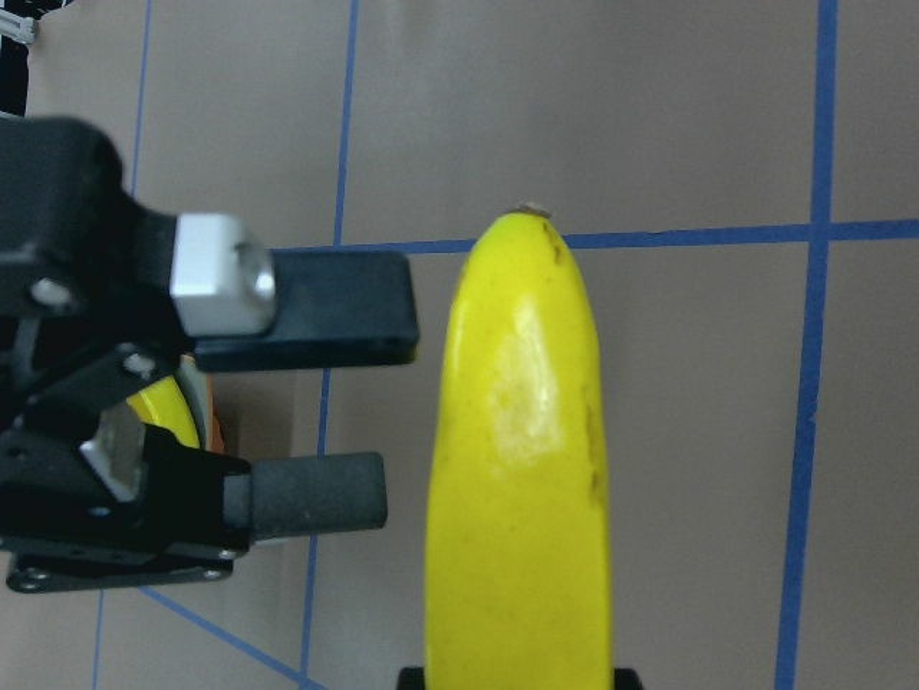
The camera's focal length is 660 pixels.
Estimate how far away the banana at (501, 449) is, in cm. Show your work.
Real size ≈ 3.4 cm
Edge pixels: (435, 449), (605, 449)
Size in the image = 605 - 435 = 170 px
Depth = focal length × real size / size in the image = 660 × 3.4 / 170 = 13.2 cm
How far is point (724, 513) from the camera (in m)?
0.39
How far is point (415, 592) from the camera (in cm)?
53.6
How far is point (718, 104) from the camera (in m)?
0.41
